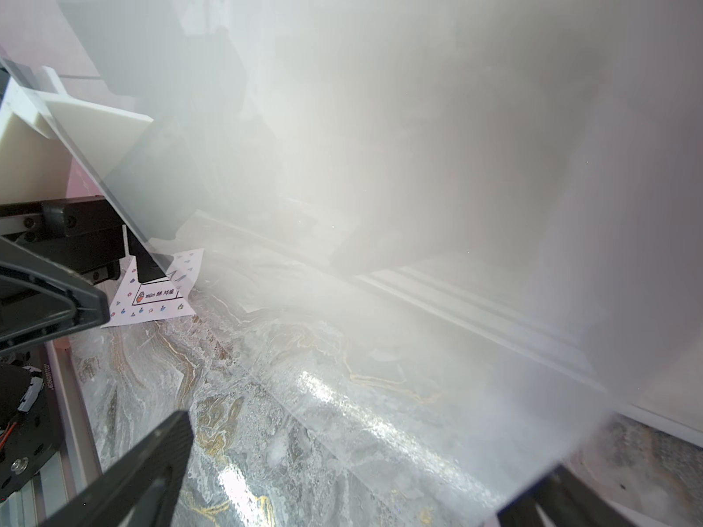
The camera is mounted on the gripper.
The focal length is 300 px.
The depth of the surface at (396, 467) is 215 millimeters.
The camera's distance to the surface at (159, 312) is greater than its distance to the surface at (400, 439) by 131 millimeters.
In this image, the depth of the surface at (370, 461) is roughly 221 millimeters.
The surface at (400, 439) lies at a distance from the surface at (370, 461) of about 27 millimeters.
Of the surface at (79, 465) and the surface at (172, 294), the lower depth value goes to the surface at (79, 465).
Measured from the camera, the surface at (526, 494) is 81 millimeters away.
